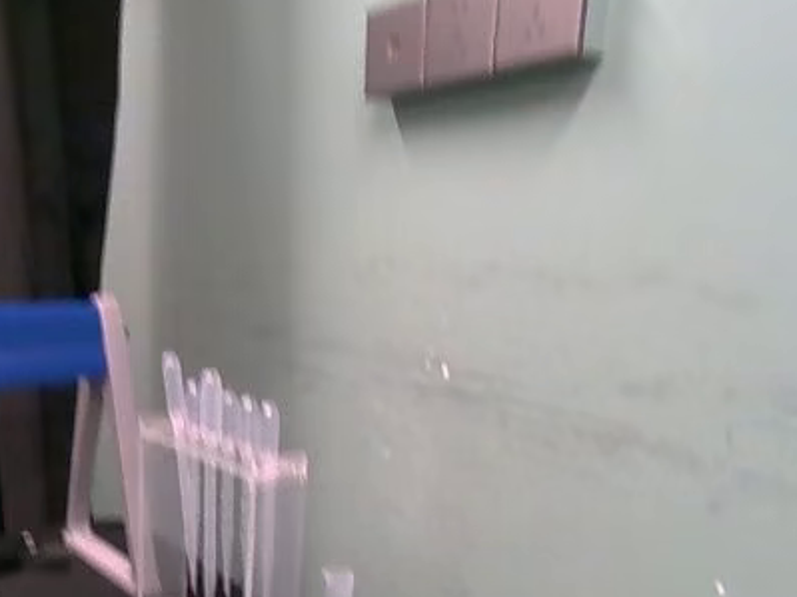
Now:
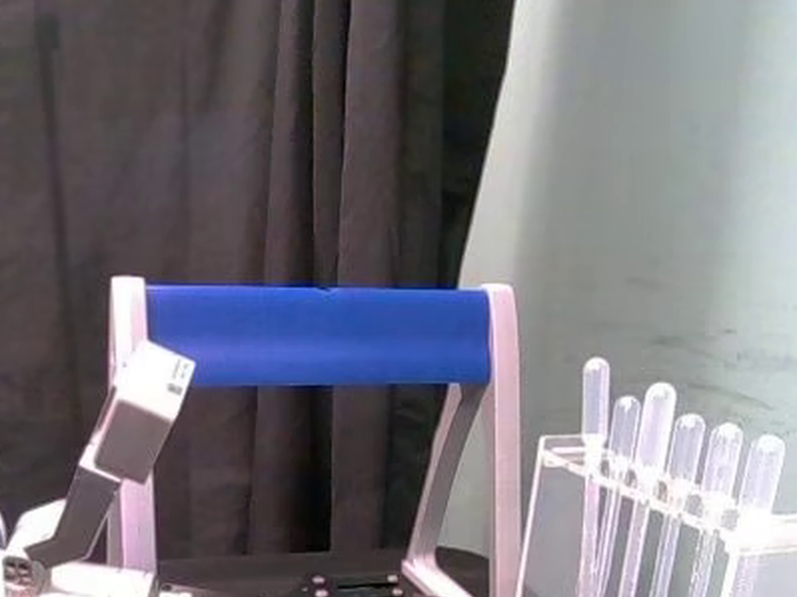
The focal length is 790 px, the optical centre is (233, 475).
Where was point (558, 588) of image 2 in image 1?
[173, 533]
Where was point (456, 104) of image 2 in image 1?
[78, 128]
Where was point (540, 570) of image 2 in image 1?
[159, 522]
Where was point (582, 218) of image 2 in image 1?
[195, 228]
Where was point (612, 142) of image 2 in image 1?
[210, 166]
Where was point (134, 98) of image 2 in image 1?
out of view
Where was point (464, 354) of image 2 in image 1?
[84, 356]
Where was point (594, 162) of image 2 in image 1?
[199, 182]
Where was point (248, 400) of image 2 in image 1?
out of view
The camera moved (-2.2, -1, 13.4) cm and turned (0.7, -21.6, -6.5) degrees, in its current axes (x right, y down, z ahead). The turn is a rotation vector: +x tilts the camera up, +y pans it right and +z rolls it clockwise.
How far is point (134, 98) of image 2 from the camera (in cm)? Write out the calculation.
Same point in image 1: out of view, so can't triangulate
Estimated depth ≈ 112.4 cm
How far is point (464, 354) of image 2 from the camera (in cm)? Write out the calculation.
Same point in image 1: (84, 356)
Lens distortion: small
Without the rotation = (84, 356) rotated by (-0.7, 21.6, 6.5) degrees = (399, 366)
Shift in x = 399 - 464 = -65 px
Pixels from centre = 399 - 233 = 166 px
Depth = (focal length * move right - pixels from centre * move ahead) / shift = (790 * (-2.2) - 166 * 13.4) / (-65) = (-1738 - 2224.4) / (-65) = -3962.4 / (-65) = 61.0 cm
